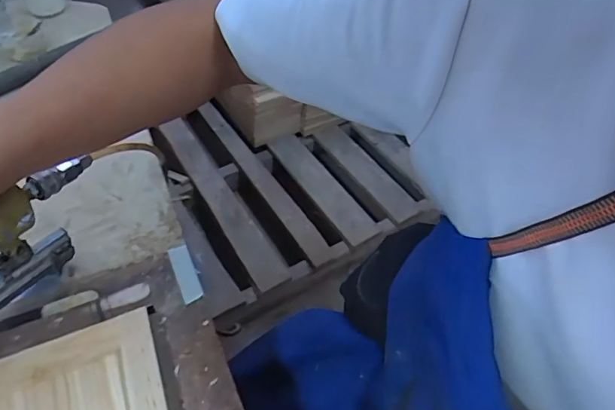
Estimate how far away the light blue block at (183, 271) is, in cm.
47.6
